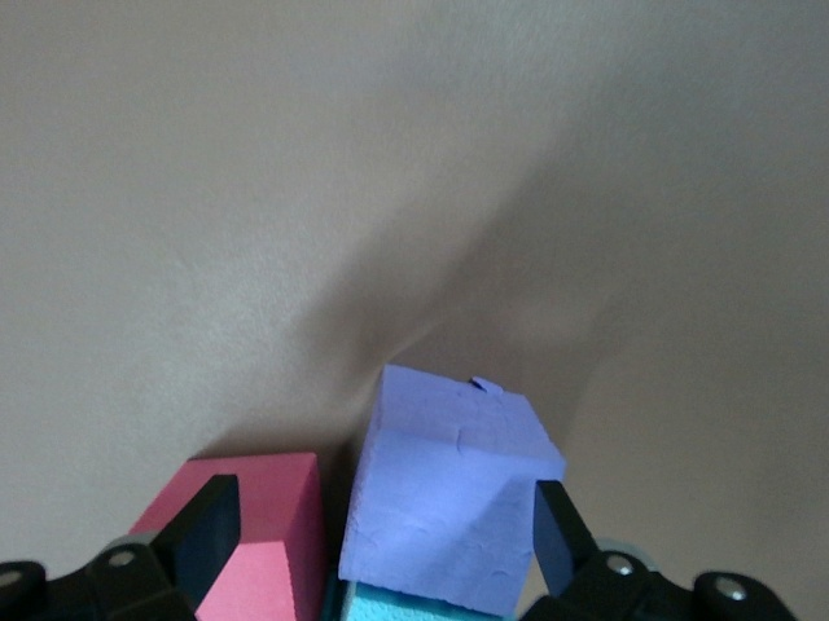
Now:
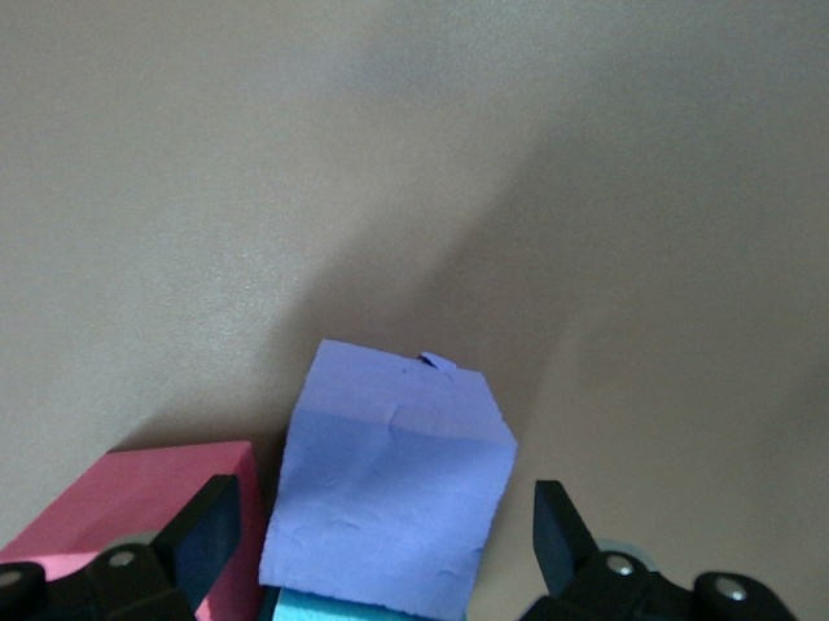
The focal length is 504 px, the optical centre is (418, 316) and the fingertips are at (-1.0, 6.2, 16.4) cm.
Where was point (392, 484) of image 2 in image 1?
[458, 494]
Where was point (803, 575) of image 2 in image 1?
[804, 575]
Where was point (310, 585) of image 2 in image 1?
[382, 581]
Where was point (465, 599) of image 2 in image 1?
[515, 597]
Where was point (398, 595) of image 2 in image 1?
[457, 592]
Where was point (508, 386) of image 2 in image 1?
[548, 407]
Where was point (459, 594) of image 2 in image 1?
[510, 592]
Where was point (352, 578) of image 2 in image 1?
[419, 576]
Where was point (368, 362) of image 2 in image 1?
[427, 386]
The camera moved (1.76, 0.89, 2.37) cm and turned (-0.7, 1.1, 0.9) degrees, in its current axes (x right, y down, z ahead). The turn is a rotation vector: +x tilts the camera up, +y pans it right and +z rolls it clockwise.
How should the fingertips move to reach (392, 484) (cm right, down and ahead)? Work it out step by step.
In image 1: (458, 494)
Lens distortion: small
Without the rotation = (458, 494) rotated by (0.7, -1.1, -0.9) degrees = (451, 486)
Shift in x = 451 − 392 = 59 px
Pixels from centre = 451 − 418 = 33 px
Depth = (focal length × move right − pixels from centre × move ahead) / shift = (504 × 1.76 − 33 × 2.37) / 59 = (887.04 − 78.21) / 59 = 808.83 / 59 = 13.7 cm
Right of the camera = (x − centre x) × depth / focal length = (392 − 418) × 13.7 / 504 = -0.7 cm
Down from the camera = (y − centre y) × depth / focal length = (484 − 316) × 13.7 / 504 = 4.6 cm
Offset = (right, down, depth) − fingertips = (-0.7, 4.6, 13.7) − (-1.0, 6.2, 16.4) = (0.3, -1.6, -2.7) cm
Between the fingers? no
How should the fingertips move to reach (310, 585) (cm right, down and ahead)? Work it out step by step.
In image 1: (382, 581)
Lens distortion: small
Without the rotation = (382, 581) rotated by (0.7, -1.1, -0.9) degrees = (377, 574)
Shift in x = 377 − 310 = 67 px
Pixels from centre = 377 − 418 = -41 px
Depth = (focal length × move right − pixels from centre × move ahead) / shift = (504 × 1.76 − (-41) × 2.37) / 67 = (887.04 − (-97.17)) / 67 = 984.21 / 67 = 14.7 cm
Right of the camera ≈ -3.2 cm
Down from the camera ≈ 8.0 cm
Offset = (right, down, depth) − fingertips = (-3.2, 8.0, 14.7) − (-1.0, 6.2, 16.4) = (-2.2, 1.8, -1.7) cm
Between the fingers? maybe
